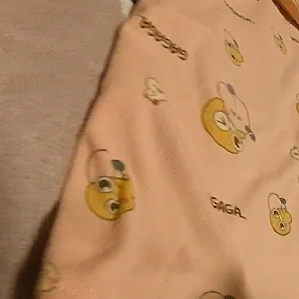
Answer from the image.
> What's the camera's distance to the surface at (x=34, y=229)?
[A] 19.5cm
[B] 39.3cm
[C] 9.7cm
[C] 9.7cm
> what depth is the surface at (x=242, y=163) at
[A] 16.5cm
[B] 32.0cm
[A] 16.5cm
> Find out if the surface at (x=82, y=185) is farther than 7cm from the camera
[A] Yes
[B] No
[A] Yes
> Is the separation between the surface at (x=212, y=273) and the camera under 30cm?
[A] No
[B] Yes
[B] Yes
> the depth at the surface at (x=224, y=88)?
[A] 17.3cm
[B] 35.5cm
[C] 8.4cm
[A] 17.3cm
